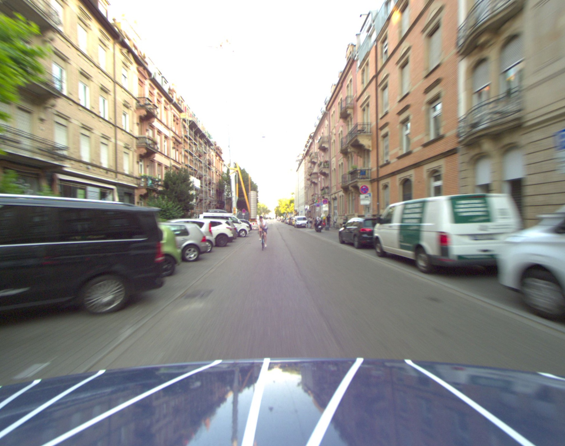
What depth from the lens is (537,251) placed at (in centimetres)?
404

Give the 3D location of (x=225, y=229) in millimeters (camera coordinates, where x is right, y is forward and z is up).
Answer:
(-3298, 15476, -393)

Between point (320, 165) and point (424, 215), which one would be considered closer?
point (424, 215)

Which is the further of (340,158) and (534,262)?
(340,158)

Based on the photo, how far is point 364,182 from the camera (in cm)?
2127

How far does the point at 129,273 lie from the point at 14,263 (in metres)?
1.45

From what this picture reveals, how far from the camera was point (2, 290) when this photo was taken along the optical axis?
138 inches

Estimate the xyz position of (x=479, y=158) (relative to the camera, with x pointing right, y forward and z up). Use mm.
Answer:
(7275, 10611, 2411)

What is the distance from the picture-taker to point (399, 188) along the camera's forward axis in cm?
1710

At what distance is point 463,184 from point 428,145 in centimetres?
318

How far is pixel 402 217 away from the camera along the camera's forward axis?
827 centimetres

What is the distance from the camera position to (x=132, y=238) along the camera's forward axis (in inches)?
181

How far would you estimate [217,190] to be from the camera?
60044mm

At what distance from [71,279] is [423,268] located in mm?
7429

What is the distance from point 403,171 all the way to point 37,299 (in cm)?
1669

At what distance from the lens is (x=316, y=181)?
46.9m

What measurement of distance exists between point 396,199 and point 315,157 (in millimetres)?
30975

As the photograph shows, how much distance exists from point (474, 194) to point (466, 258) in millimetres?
6135

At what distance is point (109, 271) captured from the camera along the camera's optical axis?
15.4ft

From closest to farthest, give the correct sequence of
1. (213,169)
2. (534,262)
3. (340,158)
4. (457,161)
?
1. (534,262)
2. (457,161)
3. (340,158)
4. (213,169)

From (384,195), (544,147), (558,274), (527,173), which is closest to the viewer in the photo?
(558,274)

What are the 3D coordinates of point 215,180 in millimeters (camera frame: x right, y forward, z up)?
(-14423, 57749, 9155)
